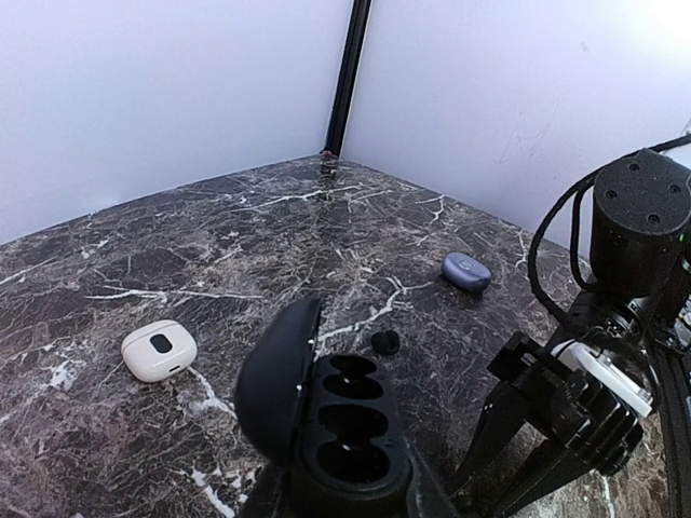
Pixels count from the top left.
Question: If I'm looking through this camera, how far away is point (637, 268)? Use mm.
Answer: 145

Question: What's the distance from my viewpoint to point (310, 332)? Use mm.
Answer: 92

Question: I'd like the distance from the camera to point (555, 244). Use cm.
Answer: 62.4

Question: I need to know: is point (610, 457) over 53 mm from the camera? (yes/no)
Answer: Yes.

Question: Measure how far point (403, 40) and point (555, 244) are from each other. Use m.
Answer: 0.546

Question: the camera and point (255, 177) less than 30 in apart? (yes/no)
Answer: Yes.

